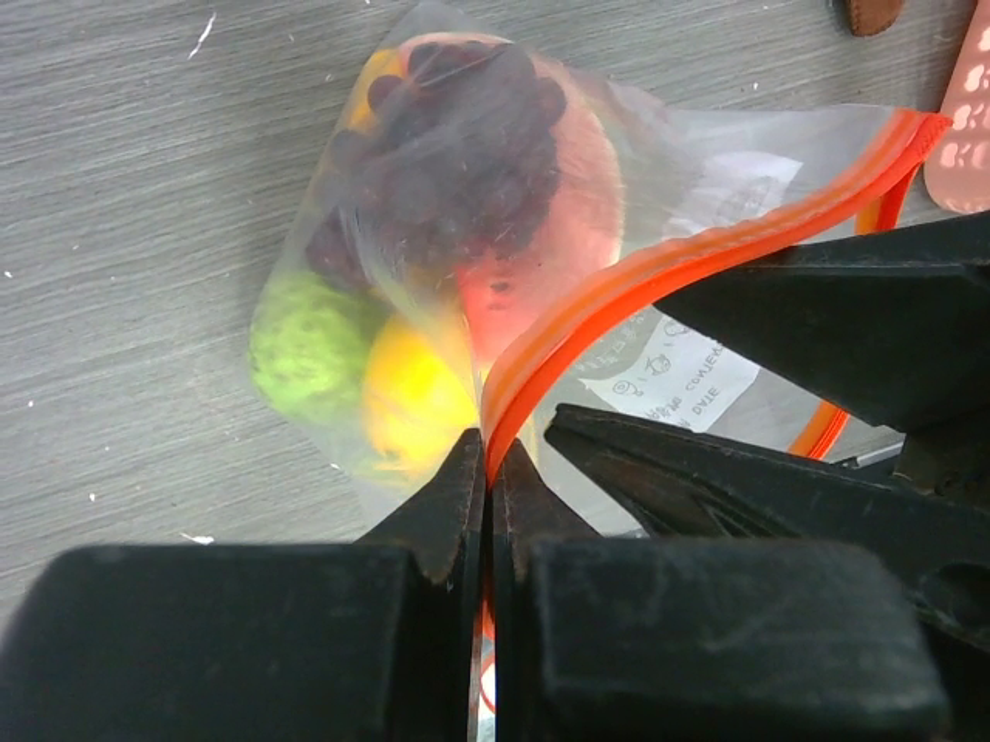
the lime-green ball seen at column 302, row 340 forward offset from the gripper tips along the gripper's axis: 6.1 inches
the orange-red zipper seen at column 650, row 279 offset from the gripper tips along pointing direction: 0.3 inches
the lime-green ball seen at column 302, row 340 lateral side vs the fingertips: left
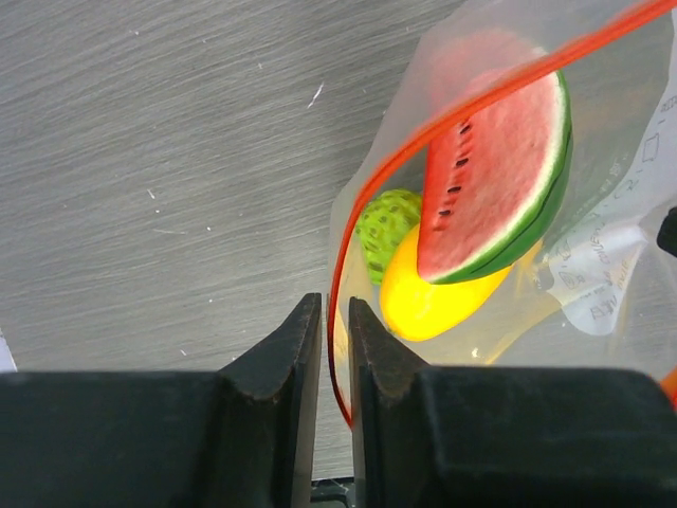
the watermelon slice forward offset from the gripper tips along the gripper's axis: 3.0 inches
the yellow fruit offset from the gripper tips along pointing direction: 2.1 inches
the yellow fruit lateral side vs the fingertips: right
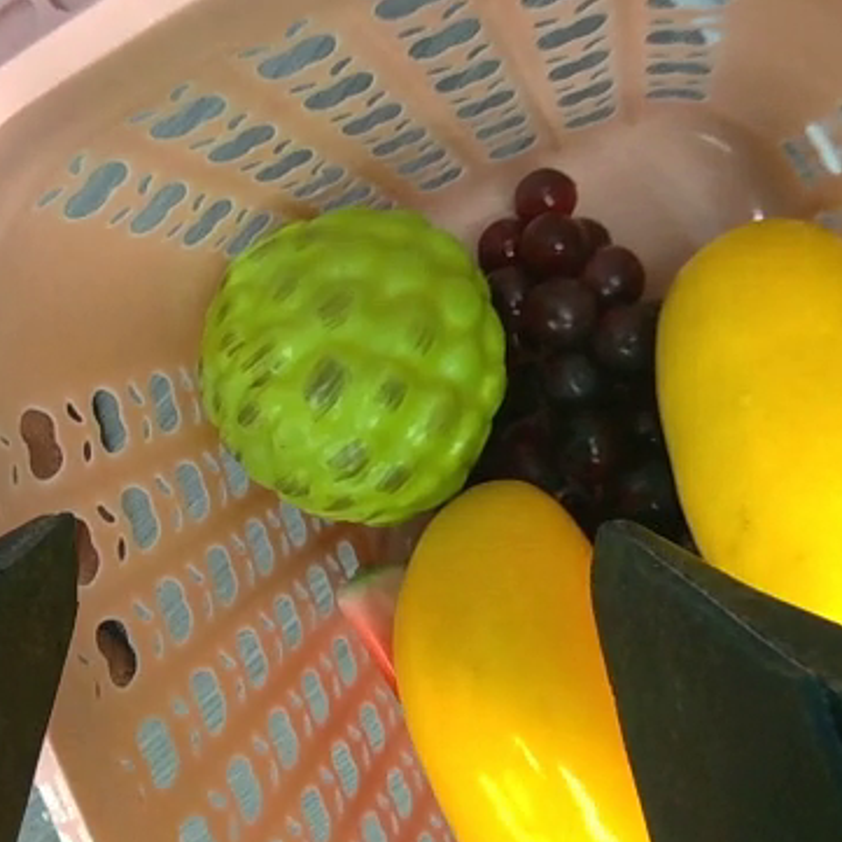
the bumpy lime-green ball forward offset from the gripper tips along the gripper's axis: 2.1 inches
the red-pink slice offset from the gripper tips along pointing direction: 1.4 inches
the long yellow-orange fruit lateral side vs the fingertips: right
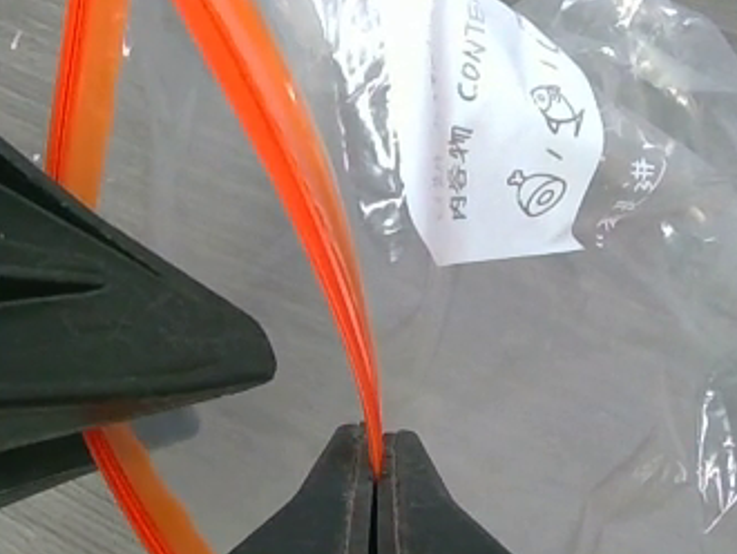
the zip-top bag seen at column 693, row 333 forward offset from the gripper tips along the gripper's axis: 4.6 inches
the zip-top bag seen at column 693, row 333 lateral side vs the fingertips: right
